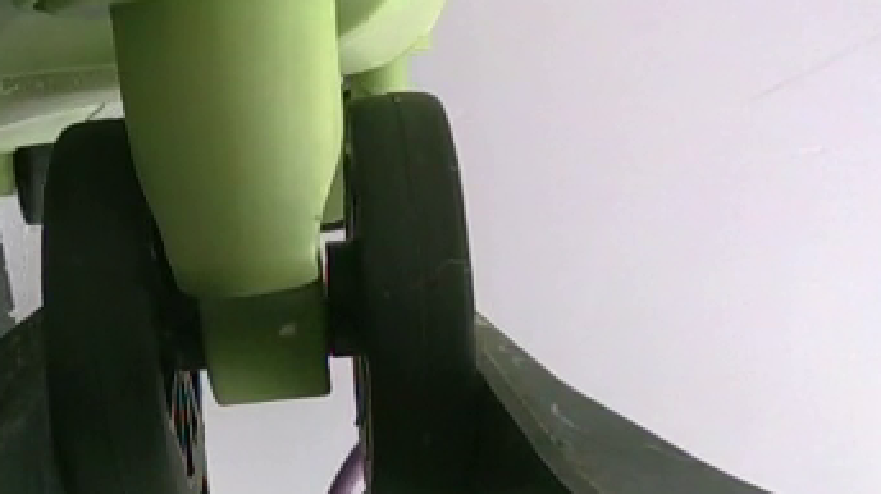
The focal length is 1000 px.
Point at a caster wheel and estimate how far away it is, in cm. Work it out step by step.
Position in the image: (126, 413)
Opposite edges: (45, 331), (191, 317)
Span in pixels = √((191 − 45)² + (331 − 317)²) = 147 px
Real span ≈ 1.7 cm
Distance = focal length × real span ÷ span in pixels = 1000 × 1.7 ÷ 147 = 11.6 cm
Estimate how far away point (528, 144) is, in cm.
52.0
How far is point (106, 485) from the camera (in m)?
0.114
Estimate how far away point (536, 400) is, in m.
0.103
